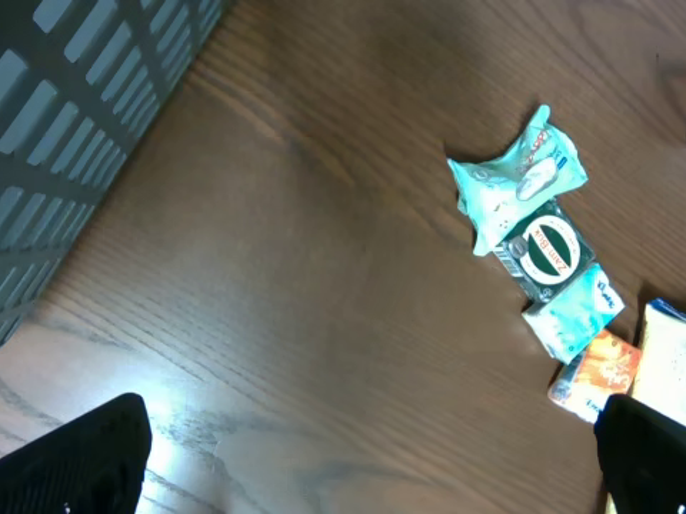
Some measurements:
[request] Sideways distance, fingertips to the round label at (555, 250) in millimetres? Return JSON. Use signs: + is right.
[reply] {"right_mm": 151}
[request] Could you estimate how far the round label at (555, 250) is from the camera in millimetres? Return JSON.
[reply] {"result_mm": 376}
